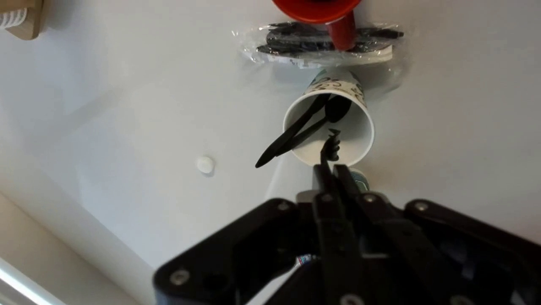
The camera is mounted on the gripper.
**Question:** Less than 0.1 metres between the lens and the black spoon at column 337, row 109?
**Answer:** no

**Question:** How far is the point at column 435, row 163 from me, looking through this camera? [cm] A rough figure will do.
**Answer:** approx. 42 centimetres

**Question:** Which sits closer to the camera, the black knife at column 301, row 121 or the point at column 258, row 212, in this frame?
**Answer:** the point at column 258, row 212

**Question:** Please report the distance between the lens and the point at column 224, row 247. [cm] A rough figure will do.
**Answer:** approx. 10 centimetres

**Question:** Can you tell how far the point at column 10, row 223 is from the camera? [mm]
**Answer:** approx. 738 millimetres

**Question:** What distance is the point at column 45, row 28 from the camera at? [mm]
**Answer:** approx. 451 millimetres

